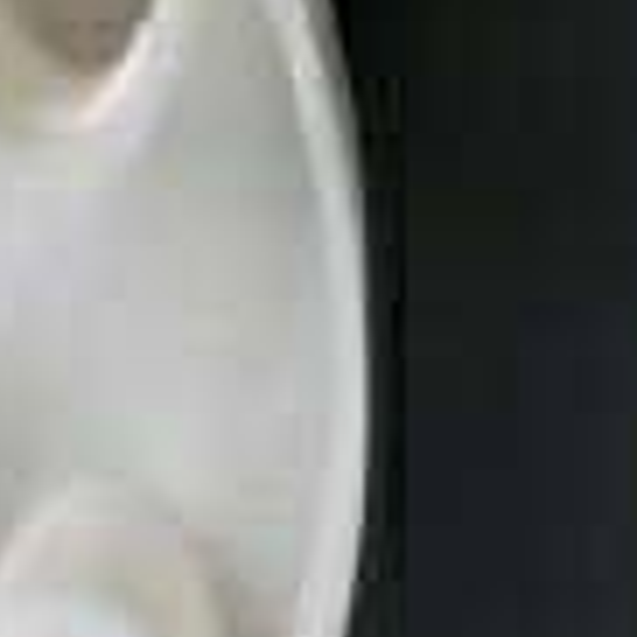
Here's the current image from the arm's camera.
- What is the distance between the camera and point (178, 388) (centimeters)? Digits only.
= 14.1
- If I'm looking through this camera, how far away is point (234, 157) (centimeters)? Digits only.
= 13.6
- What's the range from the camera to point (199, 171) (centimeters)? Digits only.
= 13.6
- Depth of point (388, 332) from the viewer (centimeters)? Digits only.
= 15.2
